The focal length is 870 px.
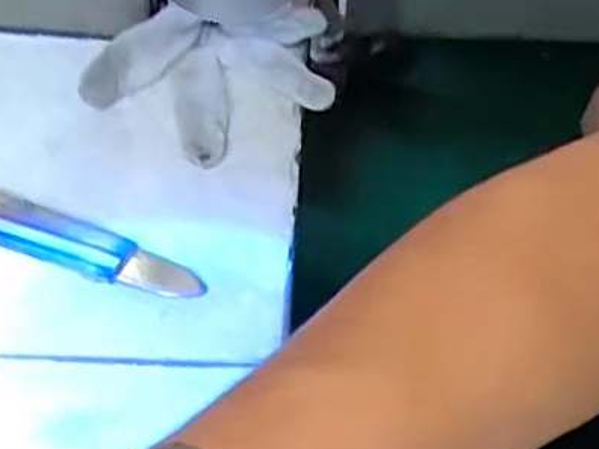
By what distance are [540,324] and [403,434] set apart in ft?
0.20

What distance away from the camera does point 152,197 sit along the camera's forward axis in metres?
0.46

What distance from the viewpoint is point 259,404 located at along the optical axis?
24.0 cm

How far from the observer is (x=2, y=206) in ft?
1.44

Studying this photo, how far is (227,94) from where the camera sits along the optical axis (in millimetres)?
492

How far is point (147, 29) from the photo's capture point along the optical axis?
47.8 cm

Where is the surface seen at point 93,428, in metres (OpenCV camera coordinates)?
(-0.094, 0.093, 0.405)

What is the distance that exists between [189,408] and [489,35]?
3.510 ft

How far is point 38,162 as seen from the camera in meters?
0.47

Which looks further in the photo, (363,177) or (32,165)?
(363,177)

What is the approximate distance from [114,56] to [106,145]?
0.163 ft

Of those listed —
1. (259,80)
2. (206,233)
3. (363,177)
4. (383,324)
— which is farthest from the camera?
(363,177)

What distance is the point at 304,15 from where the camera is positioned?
0.53 m

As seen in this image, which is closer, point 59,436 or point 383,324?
point 383,324

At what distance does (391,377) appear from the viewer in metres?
0.25

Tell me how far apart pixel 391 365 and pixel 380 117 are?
1.00 m

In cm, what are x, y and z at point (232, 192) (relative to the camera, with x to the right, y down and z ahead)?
(-3.5, -1.7, 45.6)

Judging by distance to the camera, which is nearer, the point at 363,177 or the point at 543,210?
the point at 543,210

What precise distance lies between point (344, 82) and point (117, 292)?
87.0 centimetres

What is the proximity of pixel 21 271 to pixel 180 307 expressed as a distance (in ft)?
0.26

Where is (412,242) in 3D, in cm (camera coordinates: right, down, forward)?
(3.9, 0.6, 30.0)

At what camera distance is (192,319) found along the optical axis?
0.43 meters

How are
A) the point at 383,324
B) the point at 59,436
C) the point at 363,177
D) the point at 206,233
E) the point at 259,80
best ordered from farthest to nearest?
1. the point at 363,177
2. the point at 259,80
3. the point at 206,233
4. the point at 59,436
5. the point at 383,324
